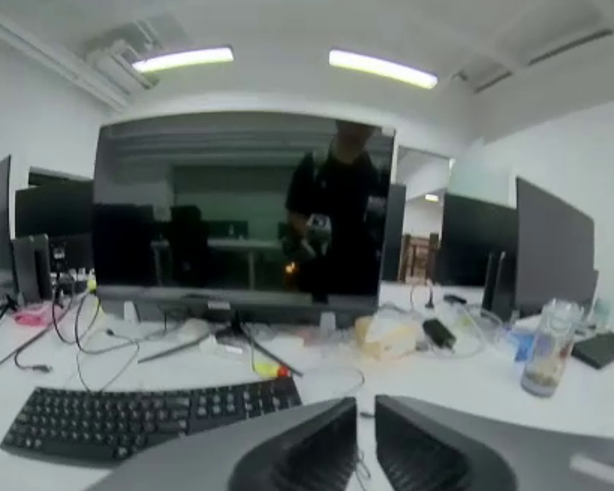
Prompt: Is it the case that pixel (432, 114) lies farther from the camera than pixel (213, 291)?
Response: Yes.

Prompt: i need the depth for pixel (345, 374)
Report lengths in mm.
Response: 354 millimeters.

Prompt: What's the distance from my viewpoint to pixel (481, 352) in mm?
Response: 381 millimeters.

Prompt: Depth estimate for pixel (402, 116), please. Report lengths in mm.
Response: 2662 millimeters.

